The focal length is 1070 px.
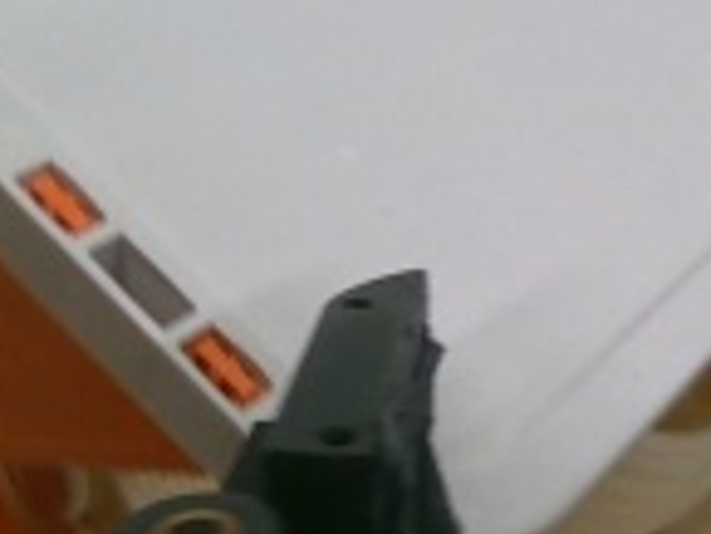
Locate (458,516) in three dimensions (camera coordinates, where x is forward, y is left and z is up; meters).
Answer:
(0.099, -0.010, -0.024)

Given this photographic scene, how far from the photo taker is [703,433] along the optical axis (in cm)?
26.2

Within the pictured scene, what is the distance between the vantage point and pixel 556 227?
5.61 inches

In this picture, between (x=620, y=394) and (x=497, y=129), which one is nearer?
(x=620, y=394)

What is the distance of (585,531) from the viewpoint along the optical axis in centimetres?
27.8

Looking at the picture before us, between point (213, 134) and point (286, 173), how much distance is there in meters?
0.010

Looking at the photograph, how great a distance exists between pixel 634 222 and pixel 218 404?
67 millimetres

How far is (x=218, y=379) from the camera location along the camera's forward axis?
4.42 inches

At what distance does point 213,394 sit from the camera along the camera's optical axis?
111 millimetres

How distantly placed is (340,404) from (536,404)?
0.152ft

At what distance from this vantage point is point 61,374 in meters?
0.140

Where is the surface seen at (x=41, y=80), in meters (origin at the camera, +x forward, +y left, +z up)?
(0.135, 0.037, 0.022)

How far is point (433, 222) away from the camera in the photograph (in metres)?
0.138

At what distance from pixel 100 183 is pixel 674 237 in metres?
0.076

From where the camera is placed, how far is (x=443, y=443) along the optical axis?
0.115m

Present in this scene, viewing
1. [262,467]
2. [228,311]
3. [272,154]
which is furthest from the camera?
[272,154]

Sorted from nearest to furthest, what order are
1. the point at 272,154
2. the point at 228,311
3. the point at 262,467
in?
1. the point at 262,467
2. the point at 228,311
3. the point at 272,154

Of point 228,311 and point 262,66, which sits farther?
point 262,66

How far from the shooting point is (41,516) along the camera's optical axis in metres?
0.206

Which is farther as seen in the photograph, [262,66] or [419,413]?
[262,66]

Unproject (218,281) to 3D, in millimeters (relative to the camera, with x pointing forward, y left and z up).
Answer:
(124, 15, -2)

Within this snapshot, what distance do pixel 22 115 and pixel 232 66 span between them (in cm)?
3.0
